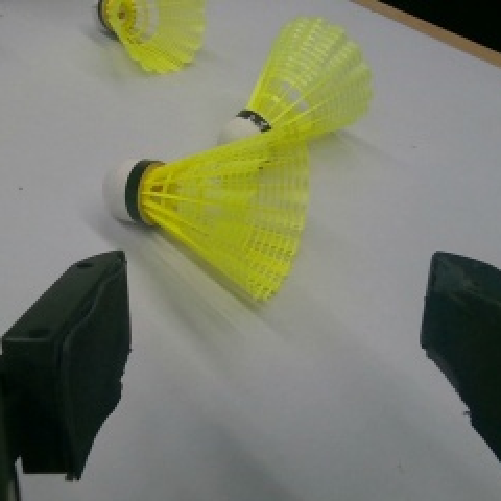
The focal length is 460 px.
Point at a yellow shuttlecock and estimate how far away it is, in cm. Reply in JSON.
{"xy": [155, 26], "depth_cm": 29.3}
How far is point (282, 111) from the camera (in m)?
0.22
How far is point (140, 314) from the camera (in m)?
0.17
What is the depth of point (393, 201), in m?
0.23
